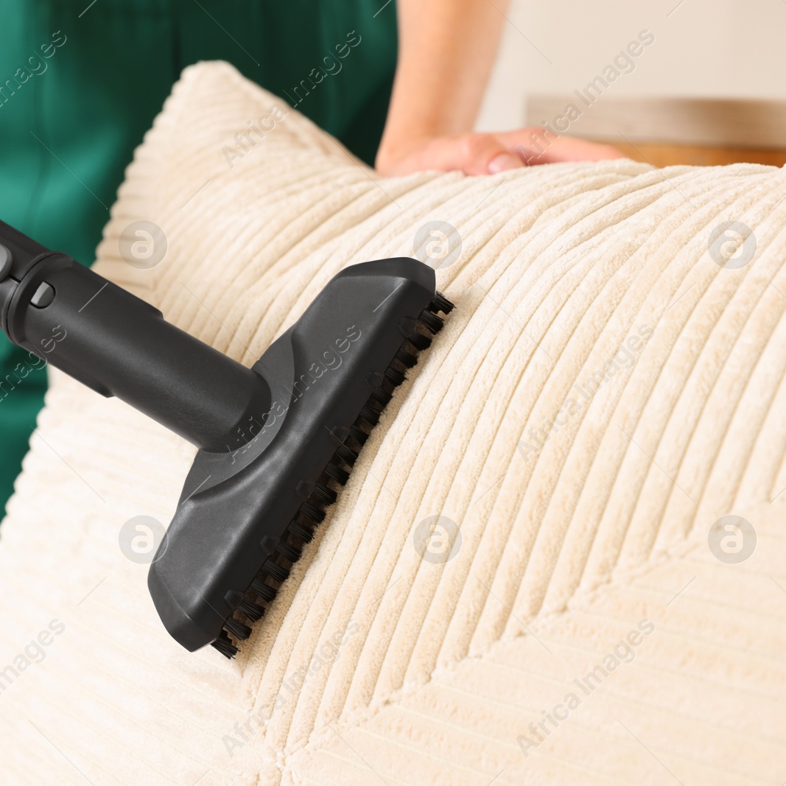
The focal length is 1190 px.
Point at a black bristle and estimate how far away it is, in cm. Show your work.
Position in the image: (329, 473)
Endpoints: (223, 653), (442, 296)
Span in pixels = √((442 - 223)² + (653 - 296)²) = 419 px
True span ≈ 20.7 cm
Depth = focal length · true span / span in pixels = 1190 · 20.7 / 419 = 58.8 cm
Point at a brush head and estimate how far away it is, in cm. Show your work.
Position in the image: (290, 453)
Endpoints: (173, 636), (410, 261)
Span in pixels = √((410 - 173)² + (636 - 261)²) = 444 px
True span ≈ 21.9 cm
Depth = focal length · true span / span in pixels = 1190 · 21.9 / 444 = 58.7 cm
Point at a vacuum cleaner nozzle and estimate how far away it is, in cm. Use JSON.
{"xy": [179, 383], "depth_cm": 60.7}
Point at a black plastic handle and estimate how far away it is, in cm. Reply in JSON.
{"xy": [47, 304], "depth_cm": 64.1}
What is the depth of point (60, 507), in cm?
70.3
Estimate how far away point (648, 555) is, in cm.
51.7
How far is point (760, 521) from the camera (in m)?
0.504
